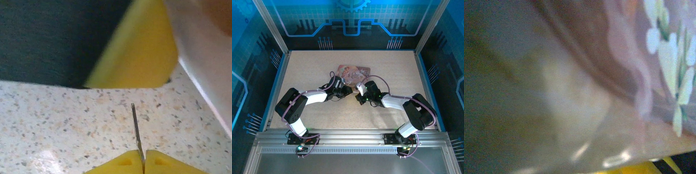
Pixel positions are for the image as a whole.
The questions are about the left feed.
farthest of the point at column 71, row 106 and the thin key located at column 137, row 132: The point at column 71, row 106
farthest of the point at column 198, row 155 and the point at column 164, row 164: The point at column 198, row 155
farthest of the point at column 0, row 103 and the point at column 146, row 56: The point at column 0, row 103
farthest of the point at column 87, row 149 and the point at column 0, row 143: The point at column 0, row 143
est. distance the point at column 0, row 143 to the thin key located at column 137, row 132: 11 cm
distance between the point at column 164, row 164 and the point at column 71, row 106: 11 cm
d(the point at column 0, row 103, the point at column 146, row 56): 16 cm
